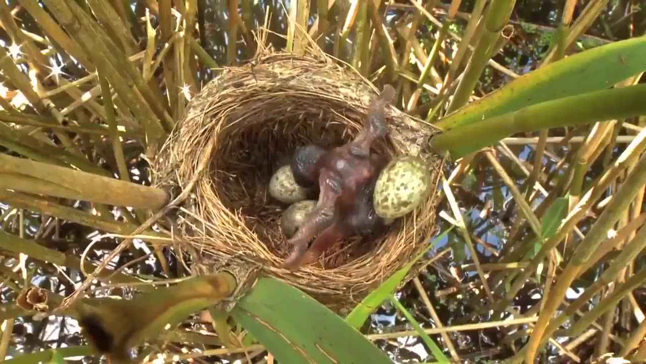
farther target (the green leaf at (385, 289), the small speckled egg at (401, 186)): The small speckled egg.
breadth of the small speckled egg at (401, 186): 0.5 inches.
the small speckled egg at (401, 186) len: 0.8 inches.
